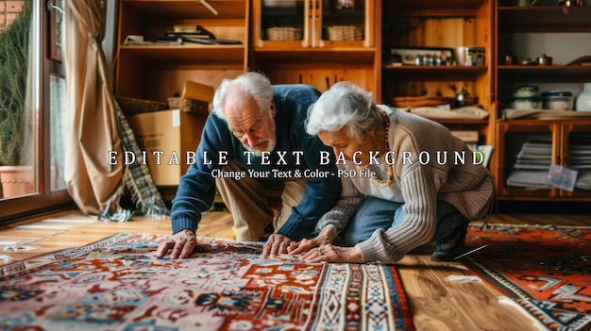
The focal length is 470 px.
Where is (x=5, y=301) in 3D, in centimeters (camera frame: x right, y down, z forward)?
(-71, 33, 115)

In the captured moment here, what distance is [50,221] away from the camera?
109 inches

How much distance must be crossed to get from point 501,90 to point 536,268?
251cm

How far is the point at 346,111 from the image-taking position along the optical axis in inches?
57.6

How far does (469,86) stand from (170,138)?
7.96 ft

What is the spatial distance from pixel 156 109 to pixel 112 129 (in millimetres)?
410

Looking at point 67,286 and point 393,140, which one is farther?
point 393,140

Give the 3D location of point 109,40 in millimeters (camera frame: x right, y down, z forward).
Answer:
(-1444, -977, 3688)

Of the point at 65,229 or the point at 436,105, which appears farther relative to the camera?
the point at 436,105

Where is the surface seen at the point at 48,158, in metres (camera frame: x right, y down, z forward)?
(-1.61, -0.04, 3.08)

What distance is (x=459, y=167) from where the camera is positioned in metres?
1.77

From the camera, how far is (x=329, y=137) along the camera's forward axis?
151 cm

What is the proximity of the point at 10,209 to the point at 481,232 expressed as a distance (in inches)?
103

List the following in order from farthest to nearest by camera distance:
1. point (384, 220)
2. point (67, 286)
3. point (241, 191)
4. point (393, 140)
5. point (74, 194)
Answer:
point (74, 194), point (241, 191), point (384, 220), point (393, 140), point (67, 286)

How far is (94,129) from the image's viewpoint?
3.19 metres

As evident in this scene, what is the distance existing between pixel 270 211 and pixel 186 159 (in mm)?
1198

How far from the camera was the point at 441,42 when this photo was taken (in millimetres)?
3857

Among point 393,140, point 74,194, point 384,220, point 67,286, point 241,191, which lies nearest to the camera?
point 67,286

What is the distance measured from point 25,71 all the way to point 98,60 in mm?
476

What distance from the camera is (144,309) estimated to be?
113 centimetres

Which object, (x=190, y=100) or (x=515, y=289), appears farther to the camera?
(x=190, y=100)

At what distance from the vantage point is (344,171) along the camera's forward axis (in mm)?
1822

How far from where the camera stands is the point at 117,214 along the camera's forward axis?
2.99 meters
